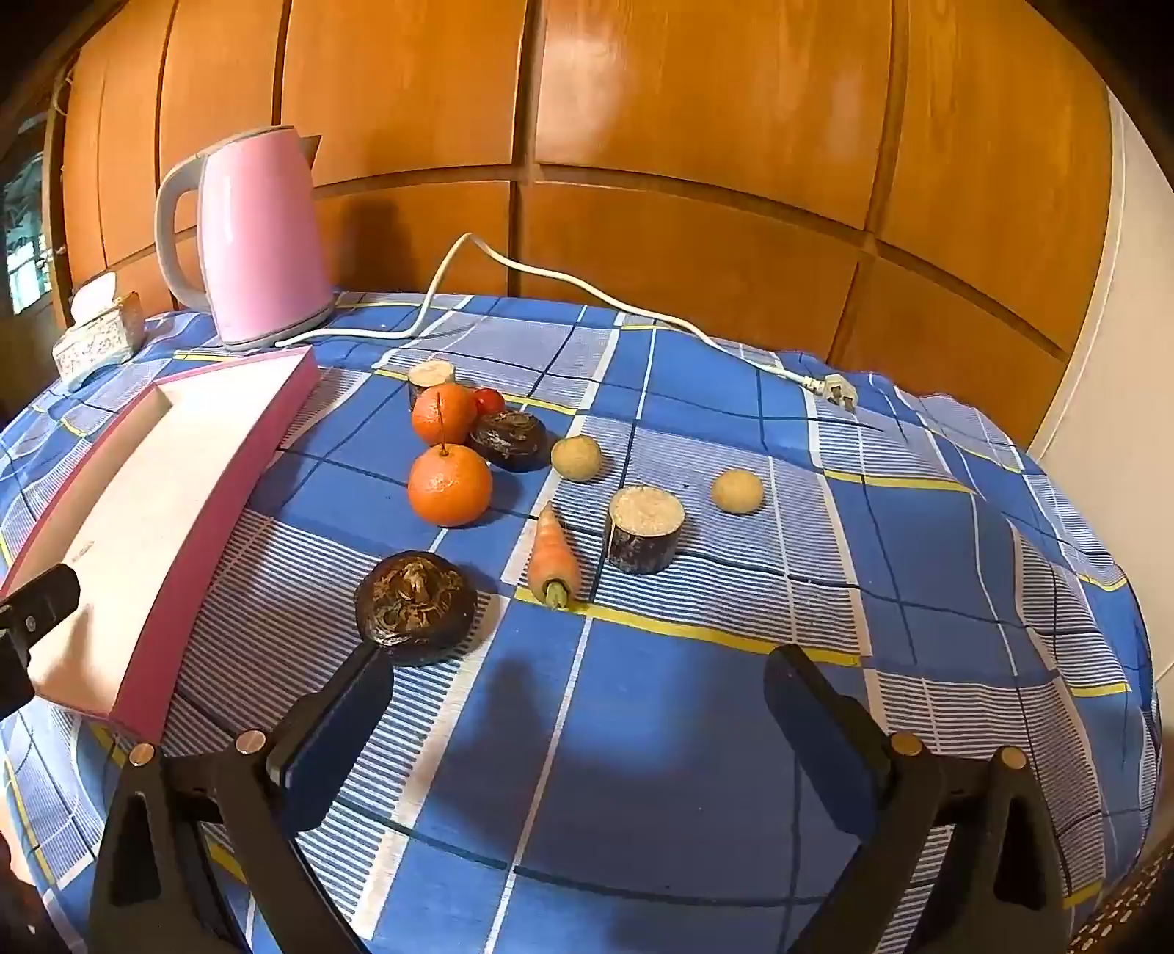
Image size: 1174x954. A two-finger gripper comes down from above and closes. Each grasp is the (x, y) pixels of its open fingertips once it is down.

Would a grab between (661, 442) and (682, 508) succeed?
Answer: No

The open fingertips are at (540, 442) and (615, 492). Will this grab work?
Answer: No

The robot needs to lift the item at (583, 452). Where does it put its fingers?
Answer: [[543, 491], [602, 443]]

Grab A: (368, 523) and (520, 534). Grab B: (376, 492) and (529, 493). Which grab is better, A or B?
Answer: B

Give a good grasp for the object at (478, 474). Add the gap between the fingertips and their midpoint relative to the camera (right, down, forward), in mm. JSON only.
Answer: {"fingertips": [[380, 495], [523, 506]], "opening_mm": 74, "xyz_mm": [-63, -5, 215]}

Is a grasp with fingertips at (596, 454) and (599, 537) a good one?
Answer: No

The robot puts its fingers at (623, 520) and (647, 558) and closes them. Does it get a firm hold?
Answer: No

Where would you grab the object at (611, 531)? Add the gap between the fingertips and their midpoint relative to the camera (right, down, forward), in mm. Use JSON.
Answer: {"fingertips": [[582, 522], [696, 554]], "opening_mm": 56, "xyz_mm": [29, 13, 212]}

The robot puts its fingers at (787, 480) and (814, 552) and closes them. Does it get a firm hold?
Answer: No

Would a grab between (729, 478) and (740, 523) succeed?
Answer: Yes

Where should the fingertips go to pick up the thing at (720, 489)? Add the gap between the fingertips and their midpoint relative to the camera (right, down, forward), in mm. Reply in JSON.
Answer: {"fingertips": [[725, 466], [737, 537]], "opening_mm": 63, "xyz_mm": [86, -7, 245]}

